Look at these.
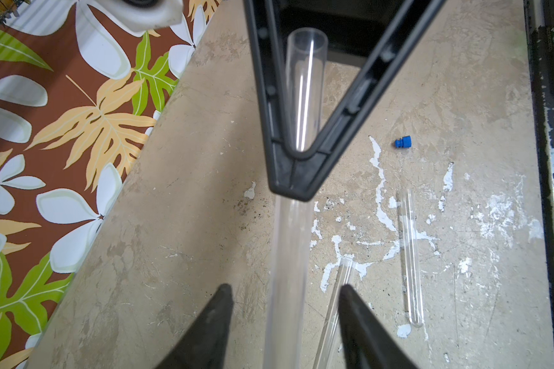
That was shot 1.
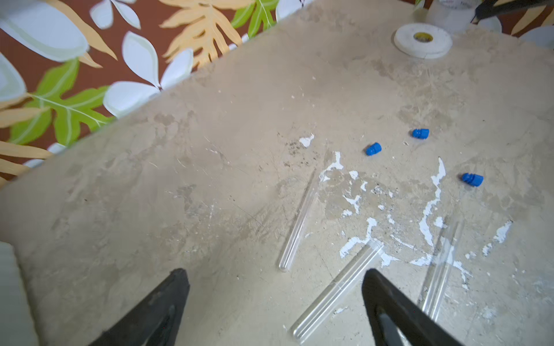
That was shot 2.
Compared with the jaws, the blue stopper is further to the right in the image.
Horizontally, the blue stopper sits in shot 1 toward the right.
